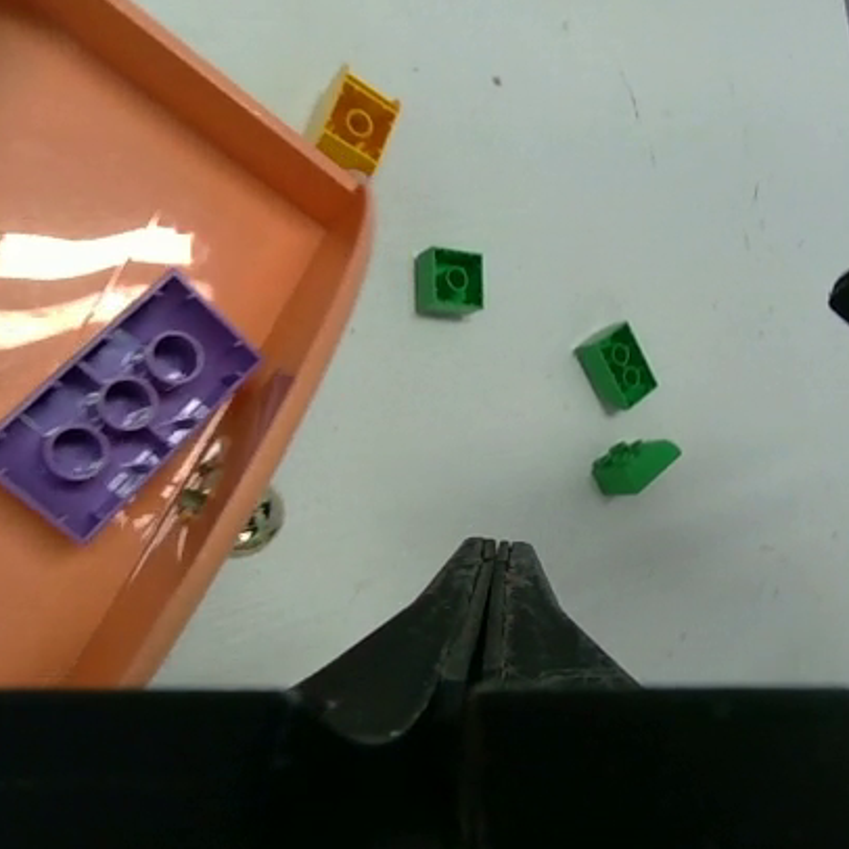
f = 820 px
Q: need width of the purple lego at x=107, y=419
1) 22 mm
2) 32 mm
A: 2
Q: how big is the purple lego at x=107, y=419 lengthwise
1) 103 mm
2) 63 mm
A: 2
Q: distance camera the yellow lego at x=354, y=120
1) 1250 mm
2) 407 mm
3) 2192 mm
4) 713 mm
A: 2
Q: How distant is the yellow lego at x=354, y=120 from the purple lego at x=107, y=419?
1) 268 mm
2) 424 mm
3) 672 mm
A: 1
